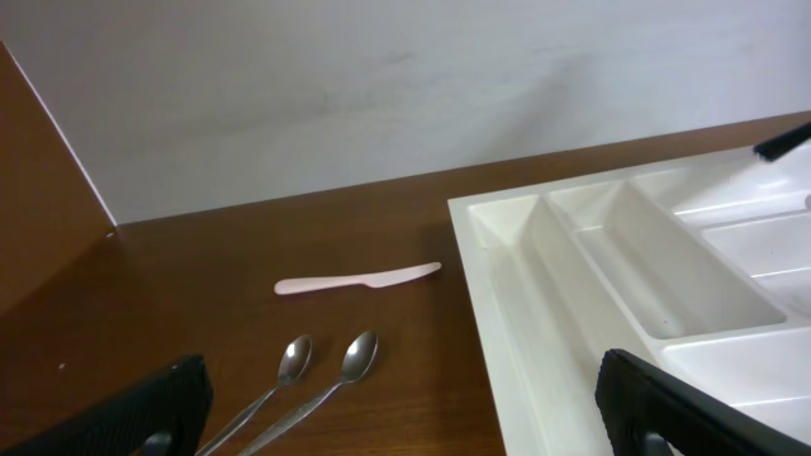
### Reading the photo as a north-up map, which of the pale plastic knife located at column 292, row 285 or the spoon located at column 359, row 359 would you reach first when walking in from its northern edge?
the pale plastic knife

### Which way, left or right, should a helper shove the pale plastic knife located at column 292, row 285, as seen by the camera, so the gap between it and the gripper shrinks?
right

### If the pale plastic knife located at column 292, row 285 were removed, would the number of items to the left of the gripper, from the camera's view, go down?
yes

